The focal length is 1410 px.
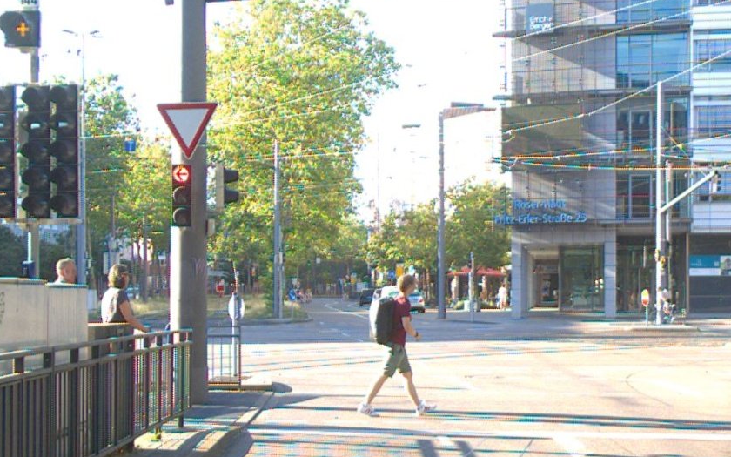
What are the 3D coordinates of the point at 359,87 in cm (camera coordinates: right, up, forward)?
(-29, 744, 7860)

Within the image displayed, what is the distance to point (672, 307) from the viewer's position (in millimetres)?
64735

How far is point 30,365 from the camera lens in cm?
969

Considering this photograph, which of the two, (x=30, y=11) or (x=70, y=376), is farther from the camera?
(x=30, y=11)

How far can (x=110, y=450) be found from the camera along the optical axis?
1113cm

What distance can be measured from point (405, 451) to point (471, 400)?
6.41 metres

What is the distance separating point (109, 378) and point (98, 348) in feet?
1.91

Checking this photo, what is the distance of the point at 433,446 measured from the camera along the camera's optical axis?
45.3ft

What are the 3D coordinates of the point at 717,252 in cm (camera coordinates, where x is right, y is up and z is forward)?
(1875, -123, 7399)

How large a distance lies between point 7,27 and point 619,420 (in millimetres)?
8301

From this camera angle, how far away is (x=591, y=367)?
2861 centimetres

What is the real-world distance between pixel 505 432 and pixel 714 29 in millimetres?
60526

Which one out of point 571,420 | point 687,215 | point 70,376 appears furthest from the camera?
point 687,215

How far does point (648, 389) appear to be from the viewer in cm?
2253

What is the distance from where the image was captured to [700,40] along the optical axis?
2851 inches

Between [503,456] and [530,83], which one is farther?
[530,83]

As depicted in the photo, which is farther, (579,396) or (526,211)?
(526,211)

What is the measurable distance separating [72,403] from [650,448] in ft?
20.8

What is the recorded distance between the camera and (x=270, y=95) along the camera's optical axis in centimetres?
7835

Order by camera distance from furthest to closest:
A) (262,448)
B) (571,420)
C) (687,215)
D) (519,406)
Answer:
(687,215) → (519,406) → (571,420) → (262,448)

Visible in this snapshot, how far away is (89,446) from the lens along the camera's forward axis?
434 inches

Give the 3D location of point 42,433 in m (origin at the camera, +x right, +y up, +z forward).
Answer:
(-2.06, -1.25, 9.03)

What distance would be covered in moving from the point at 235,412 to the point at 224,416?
896mm
